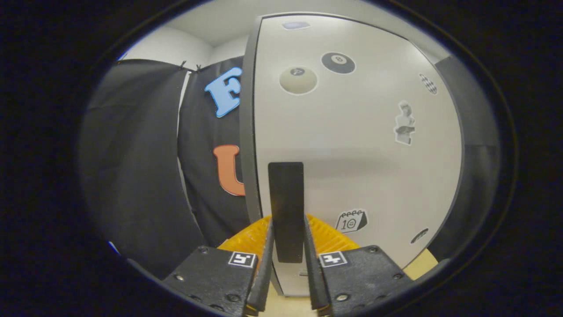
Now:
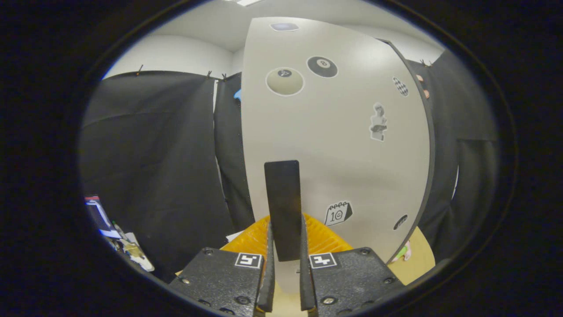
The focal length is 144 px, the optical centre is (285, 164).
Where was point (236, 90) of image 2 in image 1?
[208, 83]
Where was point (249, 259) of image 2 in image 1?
on the gripper
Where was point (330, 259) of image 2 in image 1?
on the gripper
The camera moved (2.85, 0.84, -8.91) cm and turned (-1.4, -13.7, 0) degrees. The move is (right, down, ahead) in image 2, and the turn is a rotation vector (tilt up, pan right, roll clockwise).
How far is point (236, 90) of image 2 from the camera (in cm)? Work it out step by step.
In image 1: (208, 83)
Lens distortion: too large to triangulate
Estimated depth ≈ 77.5 cm
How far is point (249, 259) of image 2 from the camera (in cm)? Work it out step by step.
In image 1: it moves with the camera, so can't triangulate
Estimated depth ≈ 6.1 cm
